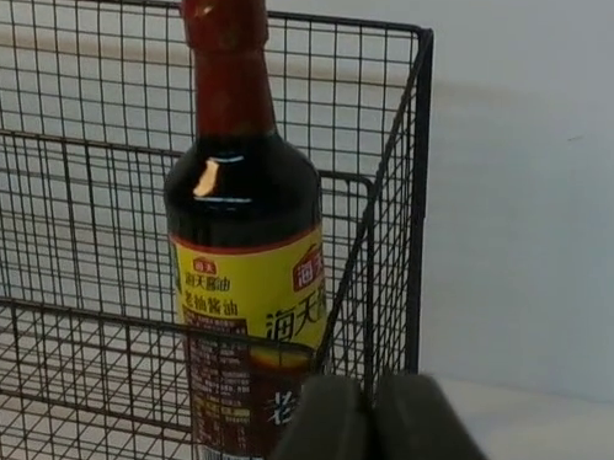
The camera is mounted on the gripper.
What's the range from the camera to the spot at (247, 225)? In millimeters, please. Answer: About 435 millimeters.
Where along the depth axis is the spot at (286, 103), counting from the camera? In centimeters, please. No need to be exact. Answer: About 63 centimeters.
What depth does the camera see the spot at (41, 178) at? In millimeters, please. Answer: About 704 millimeters.
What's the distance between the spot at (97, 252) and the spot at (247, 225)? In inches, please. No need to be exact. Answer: About 12 inches.
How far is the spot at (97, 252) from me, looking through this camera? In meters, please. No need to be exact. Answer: About 0.71 meters.
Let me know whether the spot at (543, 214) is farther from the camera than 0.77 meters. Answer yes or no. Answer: No.
